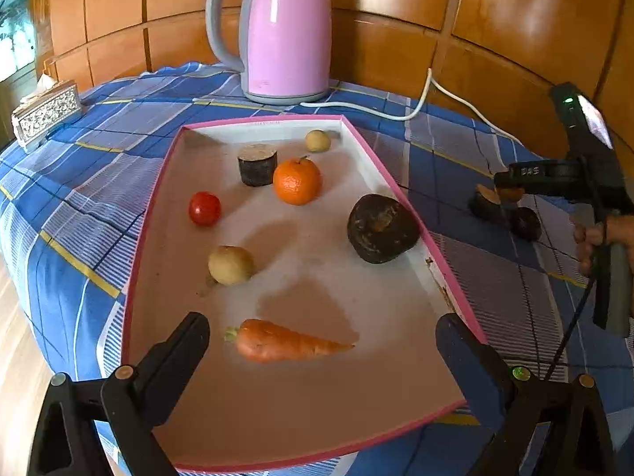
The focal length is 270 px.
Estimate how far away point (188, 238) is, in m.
0.182
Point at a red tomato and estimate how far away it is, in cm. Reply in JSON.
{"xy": [204, 206], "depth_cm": 18.1}
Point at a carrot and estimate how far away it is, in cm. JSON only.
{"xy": [263, 342], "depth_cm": 12.0}
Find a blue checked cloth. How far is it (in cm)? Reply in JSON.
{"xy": [97, 161], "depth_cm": 25.5}
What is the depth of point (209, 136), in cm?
26.4
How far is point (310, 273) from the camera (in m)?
0.174
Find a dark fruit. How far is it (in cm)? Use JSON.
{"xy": [381, 230], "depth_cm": 17.4}
